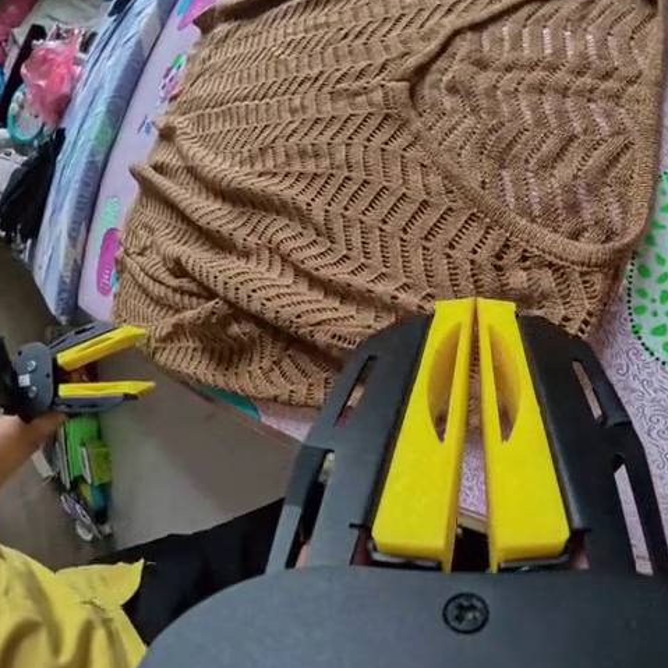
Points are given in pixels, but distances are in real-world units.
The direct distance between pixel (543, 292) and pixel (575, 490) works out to 187 mm.
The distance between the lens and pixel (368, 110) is 310 mm.
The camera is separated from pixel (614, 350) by 188 mm.
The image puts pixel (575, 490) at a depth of 58 mm.
